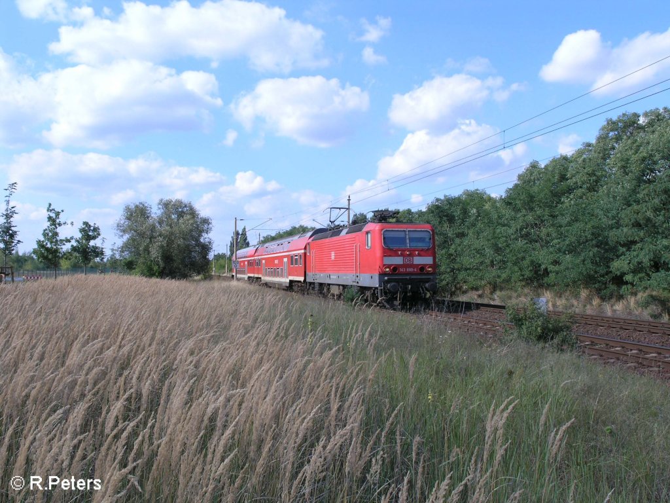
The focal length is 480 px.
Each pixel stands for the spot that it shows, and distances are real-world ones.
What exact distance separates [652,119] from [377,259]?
3115 cm

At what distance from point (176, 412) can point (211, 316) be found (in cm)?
421

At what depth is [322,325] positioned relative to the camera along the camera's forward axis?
778 cm

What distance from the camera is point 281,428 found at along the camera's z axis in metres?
2.91

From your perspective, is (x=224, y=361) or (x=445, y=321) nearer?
(x=224, y=361)

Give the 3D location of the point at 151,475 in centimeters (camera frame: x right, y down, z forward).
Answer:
(-87, 106, 225)

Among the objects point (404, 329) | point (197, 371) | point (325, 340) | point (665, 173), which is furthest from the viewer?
point (665, 173)

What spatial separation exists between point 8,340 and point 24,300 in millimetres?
2442

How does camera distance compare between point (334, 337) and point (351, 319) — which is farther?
point (351, 319)

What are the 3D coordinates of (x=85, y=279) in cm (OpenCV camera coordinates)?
(-781, 89, 1488)

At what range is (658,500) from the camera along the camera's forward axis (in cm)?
315

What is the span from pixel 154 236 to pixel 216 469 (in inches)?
1813

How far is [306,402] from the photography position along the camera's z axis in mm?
3070

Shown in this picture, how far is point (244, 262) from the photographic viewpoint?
1740 inches

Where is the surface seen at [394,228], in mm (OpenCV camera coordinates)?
(2125, -801, 16875)

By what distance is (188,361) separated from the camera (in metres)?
3.49

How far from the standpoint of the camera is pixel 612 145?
122 feet

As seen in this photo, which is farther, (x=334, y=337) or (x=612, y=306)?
(x=612, y=306)

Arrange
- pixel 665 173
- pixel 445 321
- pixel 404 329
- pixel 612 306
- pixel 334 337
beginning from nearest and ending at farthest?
pixel 334 337 < pixel 404 329 < pixel 445 321 < pixel 665 173 < pixel 612 306

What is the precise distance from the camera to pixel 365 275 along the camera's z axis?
17.3 m

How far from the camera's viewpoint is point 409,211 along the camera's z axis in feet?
125

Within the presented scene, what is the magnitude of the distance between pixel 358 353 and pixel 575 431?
2.21 metres

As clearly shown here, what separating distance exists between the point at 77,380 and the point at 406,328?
6.35m
